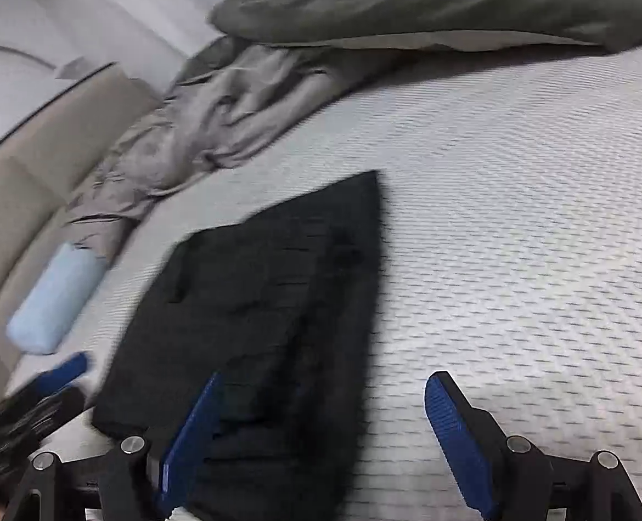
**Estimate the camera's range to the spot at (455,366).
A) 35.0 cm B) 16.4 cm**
B

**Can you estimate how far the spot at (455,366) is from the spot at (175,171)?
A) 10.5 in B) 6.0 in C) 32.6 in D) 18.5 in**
C

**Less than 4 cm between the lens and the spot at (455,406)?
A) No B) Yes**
A

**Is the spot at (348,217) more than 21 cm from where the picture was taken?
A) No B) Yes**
B

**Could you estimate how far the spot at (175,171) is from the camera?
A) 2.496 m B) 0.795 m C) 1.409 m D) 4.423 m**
B

